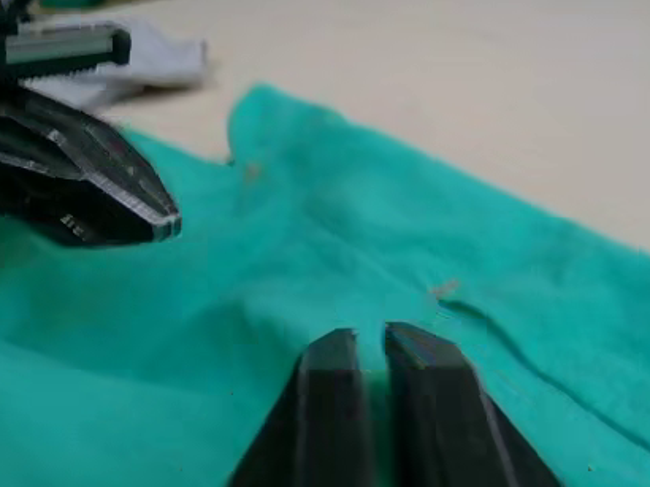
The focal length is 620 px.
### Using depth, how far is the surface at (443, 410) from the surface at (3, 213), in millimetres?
about 132 mm

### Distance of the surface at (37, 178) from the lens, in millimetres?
about 142 mm

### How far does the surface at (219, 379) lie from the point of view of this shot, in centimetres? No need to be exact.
about 13 cm

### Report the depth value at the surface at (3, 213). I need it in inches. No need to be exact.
about 6 in

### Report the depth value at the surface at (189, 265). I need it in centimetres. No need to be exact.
about 18 cm

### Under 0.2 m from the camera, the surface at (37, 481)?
yep

